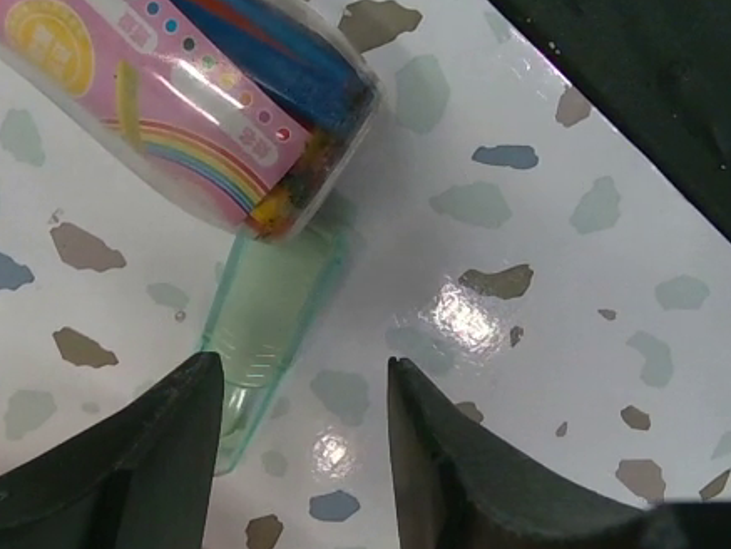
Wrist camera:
### What's the distance from my viewpoint to point (x=572, y=499), in centimeters? Number only.
7.3

### Distance between point (x=148, y=417) and point (x=412, y=308) please
(Unit: centimeters) Number only.
9.3

### camera to point (x=412, y=308) distance pls
(Unit: centimeters) Number only.
18.0

